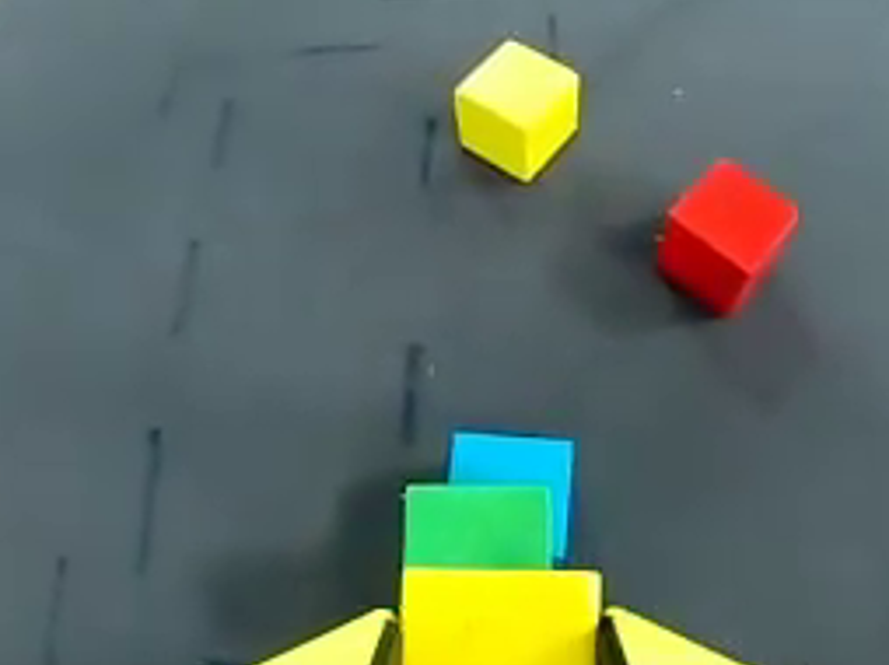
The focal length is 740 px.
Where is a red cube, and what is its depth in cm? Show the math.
Position in the image: (722, 239)
Edges: (675, 203), (767, 267)
Span in pixels = √((767 − 675)² + (267 − 203)²) = 112 px
Actual span ≈ 3.3 cm
Distance from the camera = focal length × actual span / span in pixels = 740 × 3.3 / 112 = 21.8 cm
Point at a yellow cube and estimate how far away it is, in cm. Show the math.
Position in the image: (519, 96)
Edges: (476, 71), (561, 144)
Span in pixels = √((561 − 476)² + (144 − 71)²) = 112 px
Actual span ≈ 3.8 cm
Distance from the camera = focal length × actual span / span in pixels = 740 × 3.8 / 112 = 25.1 cm
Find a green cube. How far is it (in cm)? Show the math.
Position in the image: (467, 526)
Edges: (404, 528), (551, 528)
Span in pixels = 551 − 404 = 147 px
Actual span ≈ 3.0 cm
Distance from the camera = focal length × actual span / span in pixels = 740 × 3.0 / 147 = 15.1 cm
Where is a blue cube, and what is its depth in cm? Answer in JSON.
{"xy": [505, 463], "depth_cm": 18.4}
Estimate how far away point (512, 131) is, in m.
0.231
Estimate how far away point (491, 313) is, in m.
0.233
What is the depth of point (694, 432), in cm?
21.4
